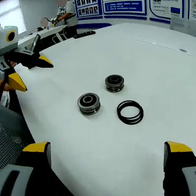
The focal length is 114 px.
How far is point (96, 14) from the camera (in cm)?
253.6
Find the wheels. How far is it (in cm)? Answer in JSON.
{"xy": [89, 103], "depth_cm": 19.8}
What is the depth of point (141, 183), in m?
0.105
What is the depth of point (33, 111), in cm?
21.7
